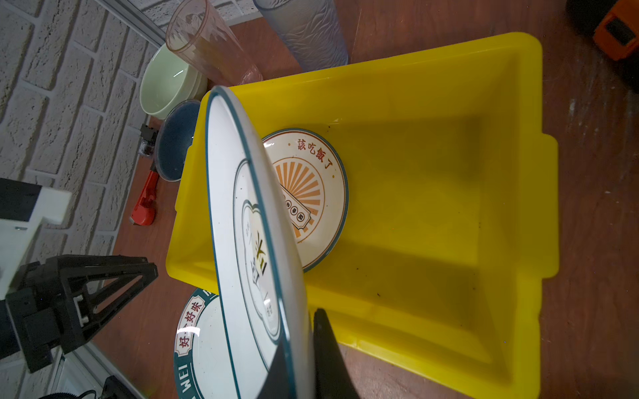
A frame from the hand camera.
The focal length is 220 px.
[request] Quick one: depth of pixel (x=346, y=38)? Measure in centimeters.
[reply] 35.8
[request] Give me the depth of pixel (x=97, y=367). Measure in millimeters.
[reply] 485
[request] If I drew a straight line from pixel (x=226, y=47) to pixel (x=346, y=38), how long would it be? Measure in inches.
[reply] 7.4
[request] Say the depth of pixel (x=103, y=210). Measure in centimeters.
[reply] 58.8
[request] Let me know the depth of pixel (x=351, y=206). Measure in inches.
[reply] 11.6
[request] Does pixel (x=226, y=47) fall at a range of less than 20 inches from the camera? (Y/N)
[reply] Y.
